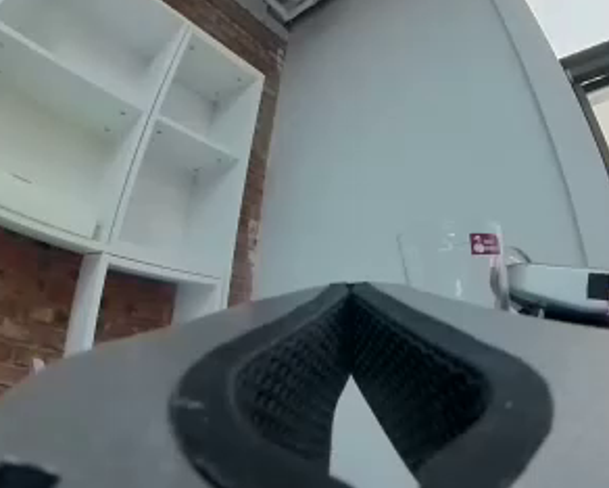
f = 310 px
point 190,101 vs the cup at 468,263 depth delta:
799 millimeters.
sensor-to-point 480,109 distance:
740 millimeters.
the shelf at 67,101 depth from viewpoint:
628 millimeters.
